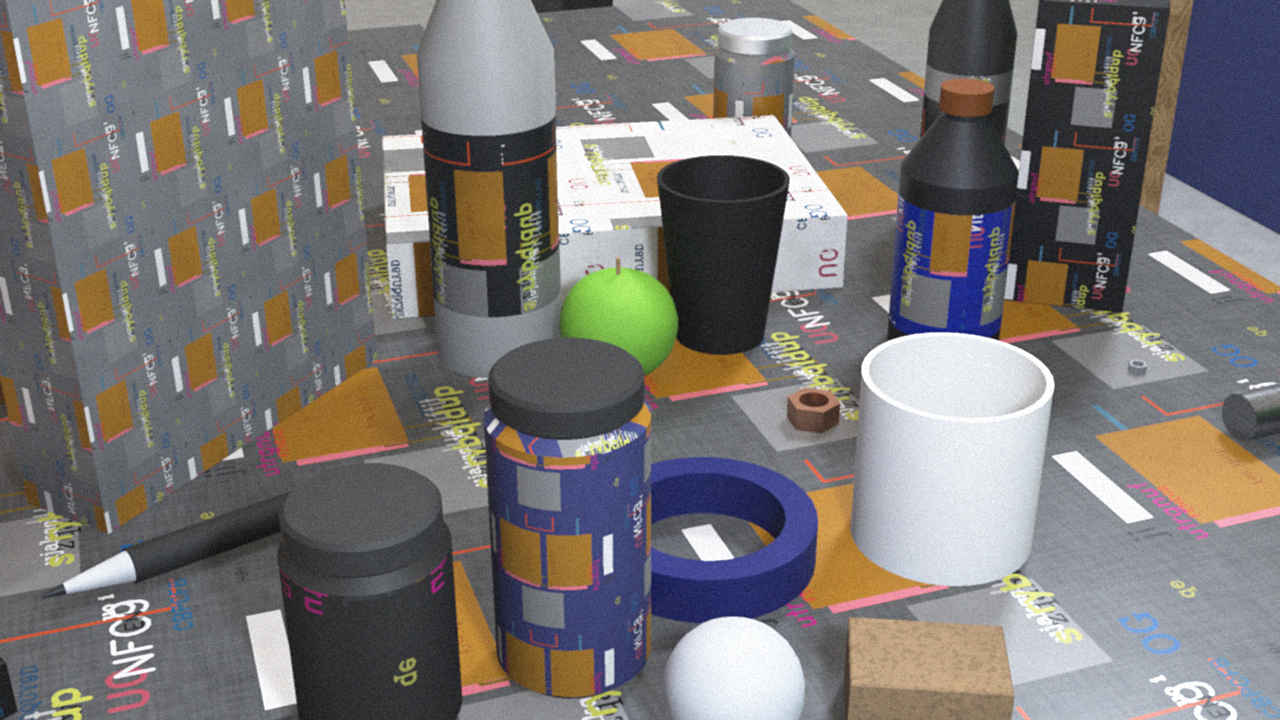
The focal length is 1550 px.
How far would I have to move to get from the nut at x=813, y=410 to pixel x=606, y=213 in a straight line? Answer in a sentence.
Answer: The straight-line distance between the nut at x=813, y=410 and pixel x=606, y=213 is 22.7 centimeters.
Is the cup at x=722, y=247 or is the marker at x=180, y=547 the farther one from the camera? Answer in a sentence.
Answer: Out of the cup at x=722, y=247 and the marker at x=180, y=547, the one further from the camera is the cup.
I'd like to know which is nearer the camera: pixel x=882, y=215 or the jar at x=370, y=596. Answer in a sentence.
Answer: Of pixel x=882, y=215 and the jar at x=370, y=596, the camera is closer to the jar at x=370, y=596.
Please report the distance between the lens and the nut at x=813, y=410. Answer in a sentence.
Answer: The camera's distance to the nut at x=813, y=410 comes out to 85.0 centimeters.
